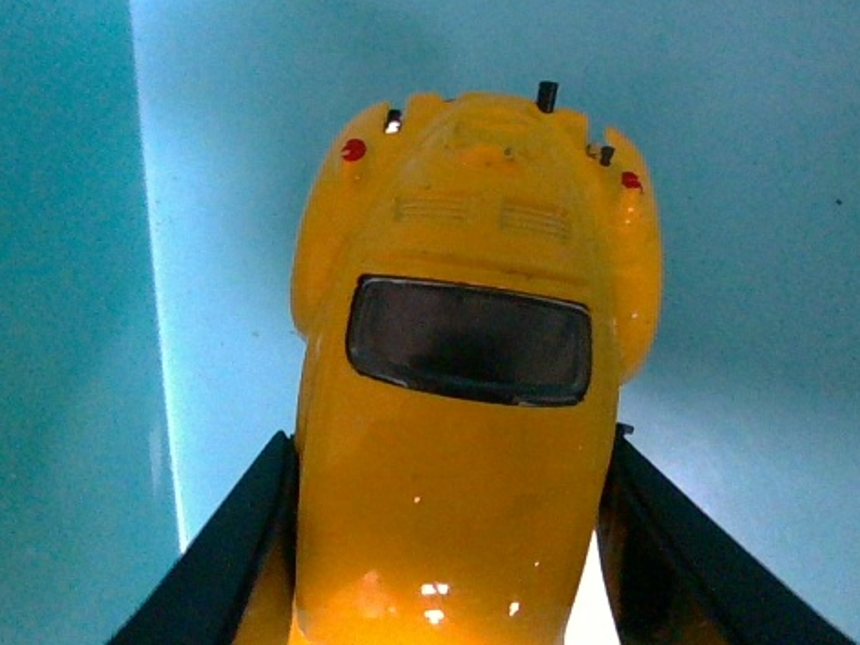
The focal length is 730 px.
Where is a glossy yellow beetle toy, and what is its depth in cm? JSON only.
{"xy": [479, 264], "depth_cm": 8.3}
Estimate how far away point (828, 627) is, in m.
0.067
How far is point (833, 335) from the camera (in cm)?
12.2
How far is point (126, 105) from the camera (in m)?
0.133
